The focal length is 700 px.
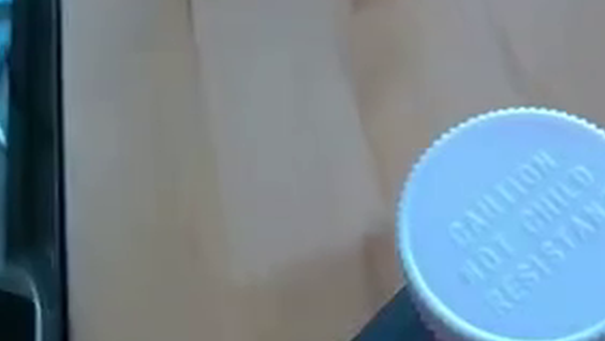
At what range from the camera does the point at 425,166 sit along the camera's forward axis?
0.230 ft

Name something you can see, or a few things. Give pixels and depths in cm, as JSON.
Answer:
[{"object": "white cap", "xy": [530, 243], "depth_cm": 6.3}]

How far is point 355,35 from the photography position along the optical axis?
200 millimetres

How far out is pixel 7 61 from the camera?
0.878 feet

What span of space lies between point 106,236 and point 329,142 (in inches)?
2.77

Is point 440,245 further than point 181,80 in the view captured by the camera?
No

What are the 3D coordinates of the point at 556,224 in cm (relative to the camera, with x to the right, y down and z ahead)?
(2.4, 0.5, 6.3)

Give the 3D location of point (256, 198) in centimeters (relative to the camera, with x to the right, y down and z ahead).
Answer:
(-1.1, 0.7, 19.0)

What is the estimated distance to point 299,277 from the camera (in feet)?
0.566

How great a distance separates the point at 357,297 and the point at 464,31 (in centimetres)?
7.6

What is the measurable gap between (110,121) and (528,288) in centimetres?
18.8

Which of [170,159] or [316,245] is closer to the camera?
[316,245]

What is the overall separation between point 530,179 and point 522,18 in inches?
4.79

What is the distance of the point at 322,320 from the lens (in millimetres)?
164

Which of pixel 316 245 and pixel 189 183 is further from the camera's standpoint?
pixel 189 183

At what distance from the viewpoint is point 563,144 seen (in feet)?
0.218

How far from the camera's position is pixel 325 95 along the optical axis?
19.5 cm

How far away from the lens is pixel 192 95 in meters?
0.219
